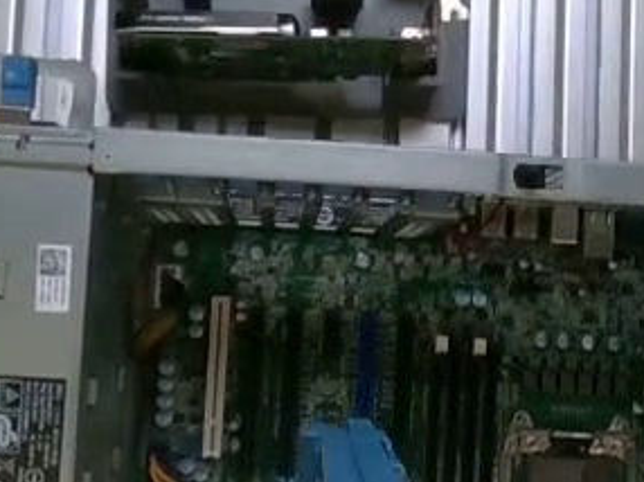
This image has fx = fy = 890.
Input: Camera distance of pixel (x=284, y=296) (cm)?
Output: 48.9
Input: Pixel (x=541, y=456) is how far from the camera (cm)?
Output: 48.7
Input: Please tell me the depth of pixel (x=597, y=66) as seen from the camera. Give it in cm.
Output: 52.8
Input: Estimate the true distance between pixel (x=541, y=456) and pixel (x=597, y=66). Give it in cm.
Output: 22.9
Input: How distant is pixel (x=37, y=397) from pixel (x=284, y=296) (cm)?
Output: 18.0
Input: How much distance lies between pixel (x=314, y=366) and pixel (x=246, y=25), point to point (cm)?
Output: 18.3
